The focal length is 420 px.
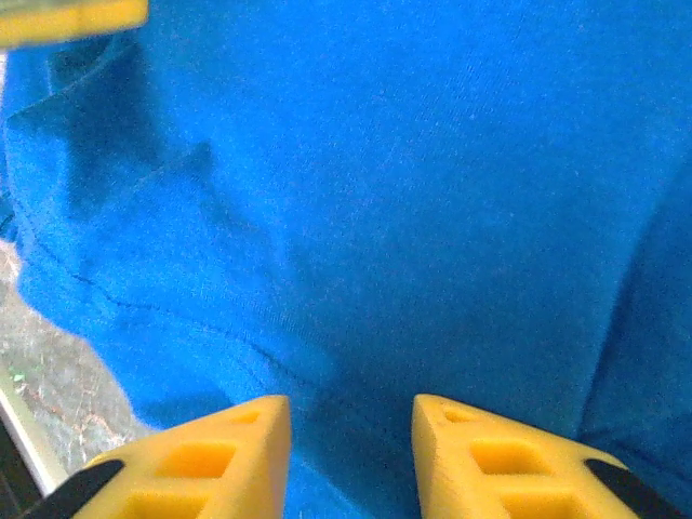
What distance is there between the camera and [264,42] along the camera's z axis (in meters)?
0.11

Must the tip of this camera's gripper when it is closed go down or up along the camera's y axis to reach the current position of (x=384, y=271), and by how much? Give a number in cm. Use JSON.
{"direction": "up", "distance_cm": 3.2}

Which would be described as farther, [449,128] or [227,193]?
[227,193]

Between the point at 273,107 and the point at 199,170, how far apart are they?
26 millimetres

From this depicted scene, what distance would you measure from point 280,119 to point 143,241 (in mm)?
51

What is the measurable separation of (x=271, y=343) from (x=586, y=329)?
0.07 meters

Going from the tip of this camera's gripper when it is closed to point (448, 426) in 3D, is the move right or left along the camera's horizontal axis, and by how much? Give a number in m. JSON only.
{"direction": "right", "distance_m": 0.017}

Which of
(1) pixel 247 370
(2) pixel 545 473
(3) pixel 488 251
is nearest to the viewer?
(2) pixel 545 473

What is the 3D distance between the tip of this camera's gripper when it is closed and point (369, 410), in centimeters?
0.7

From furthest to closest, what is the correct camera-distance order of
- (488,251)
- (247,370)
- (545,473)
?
(247,370), (488,251), (545,473)

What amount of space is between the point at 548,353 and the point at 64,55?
0.16 metres

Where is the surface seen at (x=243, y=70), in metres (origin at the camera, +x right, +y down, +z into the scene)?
(-0.029, -0.050, 0.114)

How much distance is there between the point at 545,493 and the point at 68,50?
0.562ft

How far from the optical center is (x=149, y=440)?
0.07 m

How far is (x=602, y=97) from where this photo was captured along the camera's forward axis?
0.252ft

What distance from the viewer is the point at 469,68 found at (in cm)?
8.7

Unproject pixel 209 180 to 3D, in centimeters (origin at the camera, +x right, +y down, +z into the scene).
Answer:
(-3.8, -2.0, 11.3)

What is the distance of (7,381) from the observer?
21.3 centimetres

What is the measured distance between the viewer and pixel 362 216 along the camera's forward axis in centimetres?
9.9

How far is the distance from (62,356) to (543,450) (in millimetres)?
196

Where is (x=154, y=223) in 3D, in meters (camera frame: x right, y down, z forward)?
(-0.054, -0.009, 0.116)

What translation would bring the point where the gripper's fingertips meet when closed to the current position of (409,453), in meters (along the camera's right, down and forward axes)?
(0.013, 0.010, 0.003)

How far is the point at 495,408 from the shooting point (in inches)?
3.40

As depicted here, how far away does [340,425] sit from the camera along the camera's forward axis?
0.10 metres

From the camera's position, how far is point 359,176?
0.10 m

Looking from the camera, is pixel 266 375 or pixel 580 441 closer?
pixel 580 441
